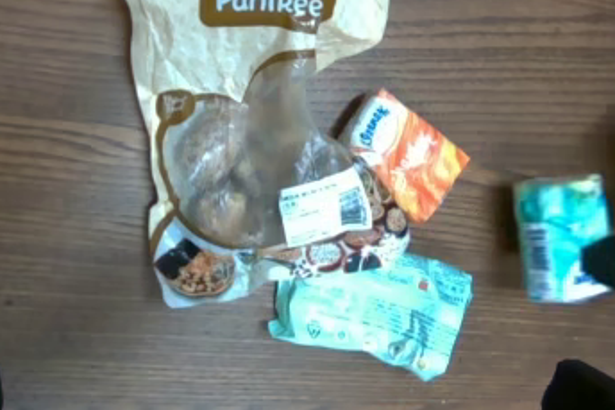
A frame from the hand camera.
In this frame rotated by 180 degrees, is the light-green packet at (383, 312) to the right or left of the teal wrapper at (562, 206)?
Options: right | left
right
Swiping the teal wrapper away from the gripper: left or right, from the camera's view?
Options: right | left
right
Coming at the orange packet at (415, 160) from the side nearest the gripper: is that from the right or left in the image?
Options: left | right
left
Would it be wrong to say the gripper is to the right of the light-green packet at (383, 312) in the wrist camera image?
Options: yes | no
yes
